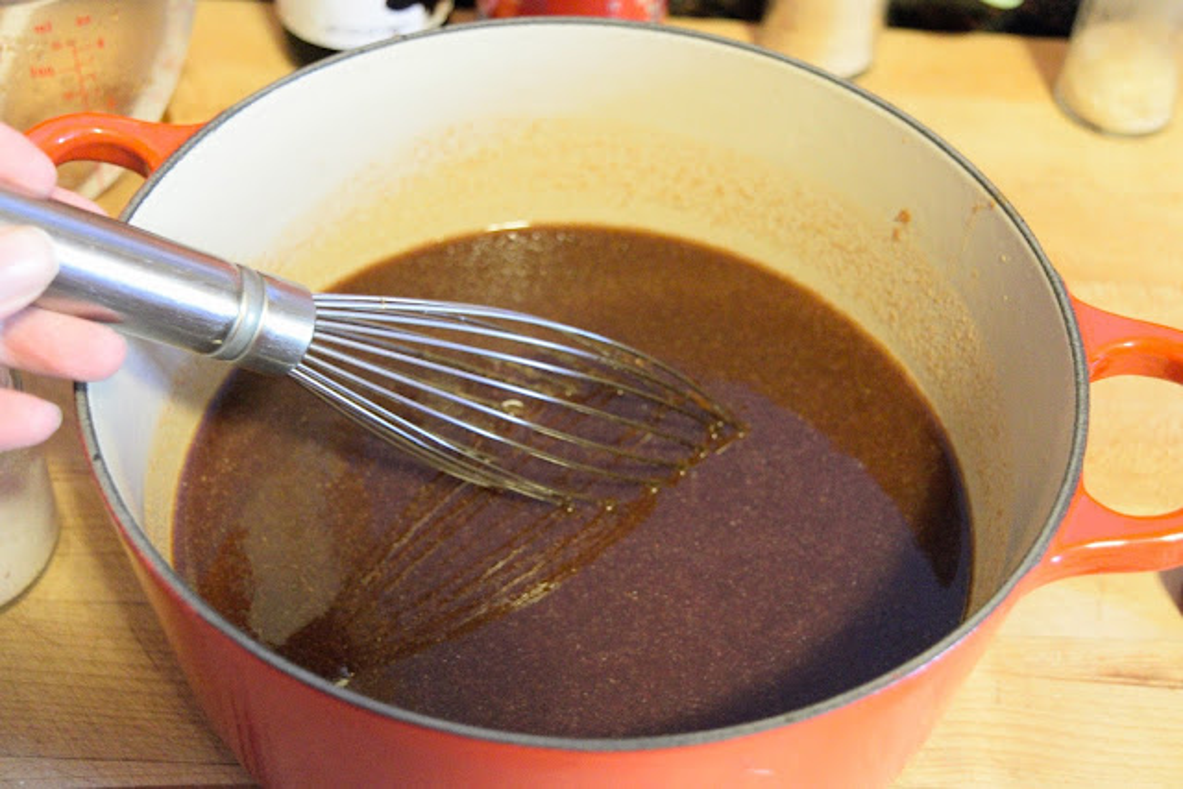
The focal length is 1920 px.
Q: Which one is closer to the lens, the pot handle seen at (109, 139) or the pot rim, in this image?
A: The pot rim.
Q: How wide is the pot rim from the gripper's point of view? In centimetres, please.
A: 24.2 cm.
